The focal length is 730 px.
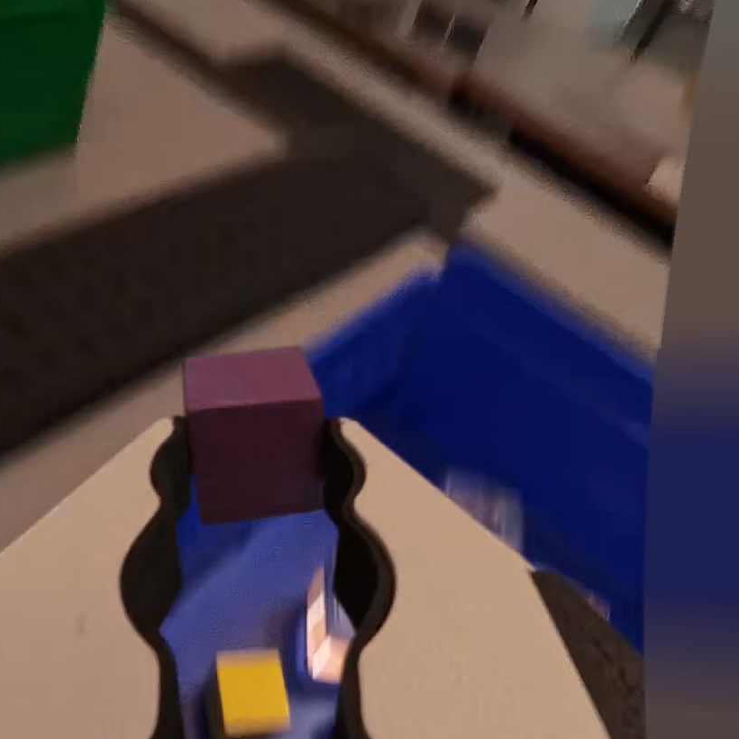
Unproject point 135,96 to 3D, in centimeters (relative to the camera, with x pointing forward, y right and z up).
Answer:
(57.5, -18.2, 19.9)

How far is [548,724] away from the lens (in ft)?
0.235

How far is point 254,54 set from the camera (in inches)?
27.87

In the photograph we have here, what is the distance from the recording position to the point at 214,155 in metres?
0.555

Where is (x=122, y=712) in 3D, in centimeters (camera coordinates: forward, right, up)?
(6.7, -2.5, -3.5)

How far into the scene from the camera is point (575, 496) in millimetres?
379

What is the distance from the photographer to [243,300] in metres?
0.414

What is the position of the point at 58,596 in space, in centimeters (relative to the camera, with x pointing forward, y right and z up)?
(8.2, -3.9, -2.8)

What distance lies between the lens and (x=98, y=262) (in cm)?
38.2

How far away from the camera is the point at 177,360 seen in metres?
0.380

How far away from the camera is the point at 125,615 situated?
80 mm

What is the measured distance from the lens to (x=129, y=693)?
0.069m
